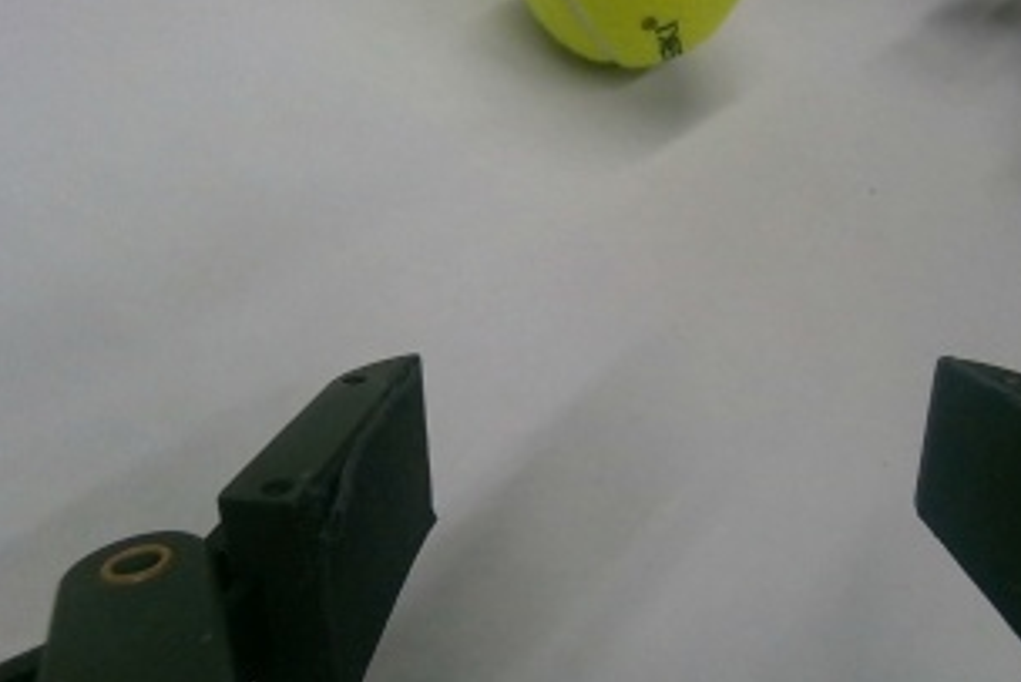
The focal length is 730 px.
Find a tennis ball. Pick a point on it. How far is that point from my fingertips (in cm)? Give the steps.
Where the fingertips would meet: at (663, 441), depth: about 11.4 cm
Tennis ball: at (629, 28), depth: about 18.6 cm
Forward = object depth - fingertip depth = 18.6 - 11.4 = 7.2 cm
Right of the fingertips: about -0.2 cm
Down from the fingertips: about -10.1 cm
Distance = sqrt(forward^2 + right^2 + down^2) = sqrt(7.2^2 + (-0.2)^2 + (-10.1)^2) = 12.4 cm
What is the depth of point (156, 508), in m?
0.123
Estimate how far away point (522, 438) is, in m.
0.150
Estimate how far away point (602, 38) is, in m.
0.191
